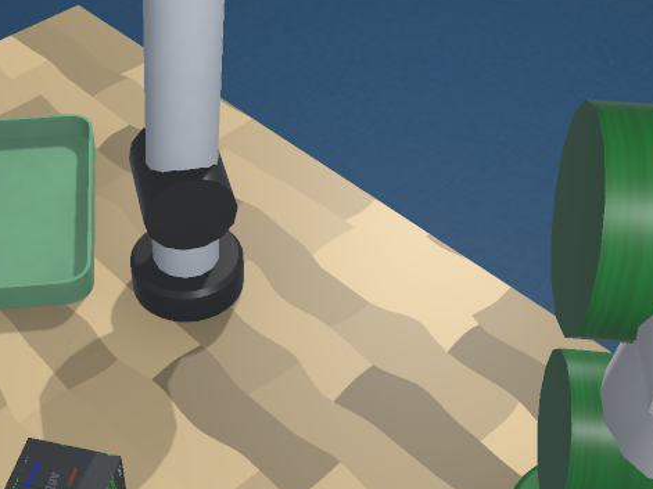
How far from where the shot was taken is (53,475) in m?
0.654

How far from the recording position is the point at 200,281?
82.6 centimetres

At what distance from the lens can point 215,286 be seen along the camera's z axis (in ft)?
2.707

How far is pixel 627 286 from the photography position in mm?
395

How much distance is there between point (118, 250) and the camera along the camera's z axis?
0.897 meters

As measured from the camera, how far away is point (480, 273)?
2.940 ft

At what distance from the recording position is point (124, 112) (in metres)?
1.034

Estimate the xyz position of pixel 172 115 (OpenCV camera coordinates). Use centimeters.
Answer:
(-10.6, -8.9, 72.0)

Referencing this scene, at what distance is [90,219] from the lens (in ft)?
2.906

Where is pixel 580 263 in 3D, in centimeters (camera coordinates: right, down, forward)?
(9.8, 0.7, 42.1)

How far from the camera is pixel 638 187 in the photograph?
15.31 inches
